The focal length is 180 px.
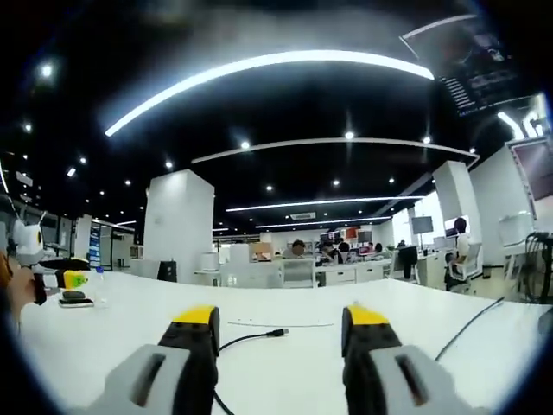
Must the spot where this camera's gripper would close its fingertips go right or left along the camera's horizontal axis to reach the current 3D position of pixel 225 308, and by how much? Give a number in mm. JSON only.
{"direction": "left", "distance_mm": 214}

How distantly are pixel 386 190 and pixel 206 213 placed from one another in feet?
16.304

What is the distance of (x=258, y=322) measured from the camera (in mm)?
464

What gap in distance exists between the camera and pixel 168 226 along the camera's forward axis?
8.734ft

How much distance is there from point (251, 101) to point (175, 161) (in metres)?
2.016

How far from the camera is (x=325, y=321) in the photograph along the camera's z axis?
44.7cm

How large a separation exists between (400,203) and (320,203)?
9.194ft

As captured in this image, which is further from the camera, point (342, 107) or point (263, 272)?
point (342, 107)

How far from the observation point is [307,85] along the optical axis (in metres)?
1.853

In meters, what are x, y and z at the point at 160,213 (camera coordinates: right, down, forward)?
(-2.106, -0.103, 2.747)

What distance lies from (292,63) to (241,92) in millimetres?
777

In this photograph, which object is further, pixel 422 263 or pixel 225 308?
pixel 422 263

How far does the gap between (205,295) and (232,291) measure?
0.598ft

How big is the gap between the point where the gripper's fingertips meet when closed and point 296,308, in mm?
554

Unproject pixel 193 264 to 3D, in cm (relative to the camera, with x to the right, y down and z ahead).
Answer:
(-147.2, 77.3, 281.6)

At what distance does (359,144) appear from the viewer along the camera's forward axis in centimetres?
308.5

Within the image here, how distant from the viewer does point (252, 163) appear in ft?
12.200

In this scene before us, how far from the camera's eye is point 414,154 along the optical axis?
3035 mm

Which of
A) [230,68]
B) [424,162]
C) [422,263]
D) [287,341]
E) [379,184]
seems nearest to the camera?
[287,341]

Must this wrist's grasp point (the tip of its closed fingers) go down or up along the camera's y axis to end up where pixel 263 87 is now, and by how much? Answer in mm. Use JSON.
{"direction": "up", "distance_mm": 1726}

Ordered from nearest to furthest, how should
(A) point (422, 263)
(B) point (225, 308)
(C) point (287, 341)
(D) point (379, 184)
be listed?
(C) point (287, 341), (B) point (225, 308), (A) point (422, 263), (D) point (379, 184)

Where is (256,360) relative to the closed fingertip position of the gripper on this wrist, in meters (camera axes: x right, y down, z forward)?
(-0.053, 0.202, 0.131)

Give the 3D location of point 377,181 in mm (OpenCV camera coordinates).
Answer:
(2650, -1001, 4385)

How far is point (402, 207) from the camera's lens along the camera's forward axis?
5075mm

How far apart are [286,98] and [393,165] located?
3052 millimetres

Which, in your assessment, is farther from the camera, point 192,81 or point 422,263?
point 422,263

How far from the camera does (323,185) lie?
465.5cm
